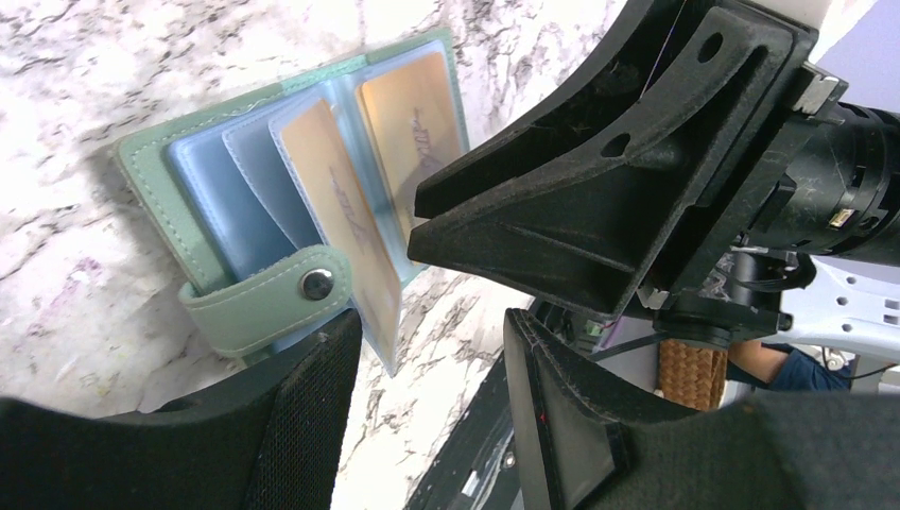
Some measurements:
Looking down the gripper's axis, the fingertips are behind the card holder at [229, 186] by 0.7 inches.
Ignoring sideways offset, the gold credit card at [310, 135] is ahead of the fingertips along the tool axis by 1.4 inches.
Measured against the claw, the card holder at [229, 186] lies left.
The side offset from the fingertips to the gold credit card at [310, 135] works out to 1.4 inches to the left.
